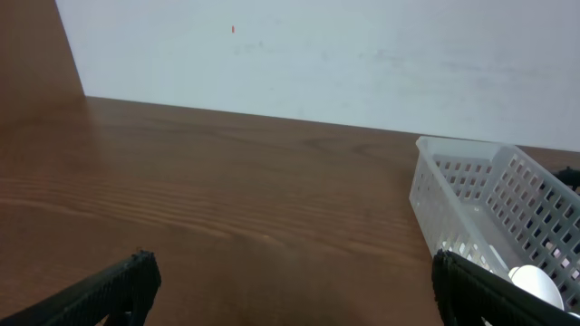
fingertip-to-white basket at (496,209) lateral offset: right by 26.8 centimeters
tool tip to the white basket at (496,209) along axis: 24.8 centimeters
